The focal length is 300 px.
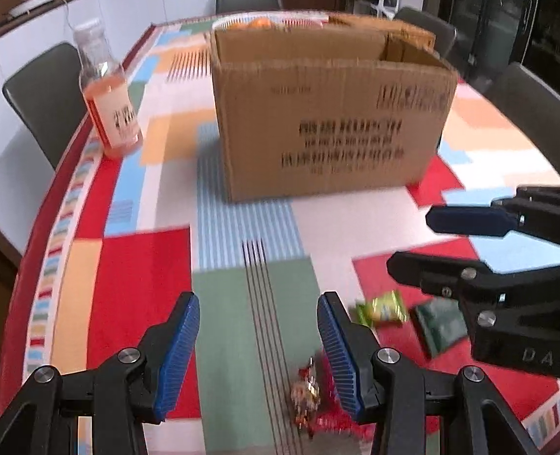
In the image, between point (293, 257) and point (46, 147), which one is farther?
point (46, 147)

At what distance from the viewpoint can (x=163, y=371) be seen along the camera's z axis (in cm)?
7.2

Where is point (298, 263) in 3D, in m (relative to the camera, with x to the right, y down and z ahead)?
(0.017, 0.033, 0.273)

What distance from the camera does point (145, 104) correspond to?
0.465m

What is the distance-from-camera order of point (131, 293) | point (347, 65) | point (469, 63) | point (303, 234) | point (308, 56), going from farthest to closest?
1. point (469, 63)
2. point (308, 56)
3. point (303, 234)
4. point (131, 293)
5. point (347, 65)

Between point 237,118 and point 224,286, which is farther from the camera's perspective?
point 224,286

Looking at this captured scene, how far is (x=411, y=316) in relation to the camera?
23.8cm

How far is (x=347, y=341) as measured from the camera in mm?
87

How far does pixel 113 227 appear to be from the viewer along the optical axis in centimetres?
29.1

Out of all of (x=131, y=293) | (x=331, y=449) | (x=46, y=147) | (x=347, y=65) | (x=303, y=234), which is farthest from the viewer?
(x=46, y=147)

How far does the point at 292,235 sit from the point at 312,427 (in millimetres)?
177

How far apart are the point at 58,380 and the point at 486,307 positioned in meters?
0.142

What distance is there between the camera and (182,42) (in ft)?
2.381

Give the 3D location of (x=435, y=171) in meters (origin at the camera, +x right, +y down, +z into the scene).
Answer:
(0.211, -0.074, 0.363)

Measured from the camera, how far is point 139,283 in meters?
0.252

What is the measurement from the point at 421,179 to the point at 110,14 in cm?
209.1

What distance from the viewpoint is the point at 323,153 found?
0.275m

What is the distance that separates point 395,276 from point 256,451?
0.508ft

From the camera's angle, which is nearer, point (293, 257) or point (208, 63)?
point (293, 257)

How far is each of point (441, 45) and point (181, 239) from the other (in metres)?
0.914

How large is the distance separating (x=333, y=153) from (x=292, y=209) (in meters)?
0.073

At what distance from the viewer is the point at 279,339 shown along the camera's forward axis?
0.747ft

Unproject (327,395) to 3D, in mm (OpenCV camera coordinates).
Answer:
(36, 122, 194)
